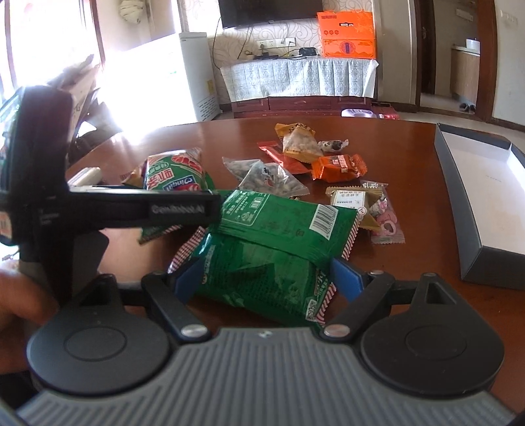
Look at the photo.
Which of the two, the small orange packet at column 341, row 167 or the white label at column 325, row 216, is physically smaller?
white label

To get to the white label, which way along the depth axis does the small orange packet move, closer to the camera or farther from it?
closer

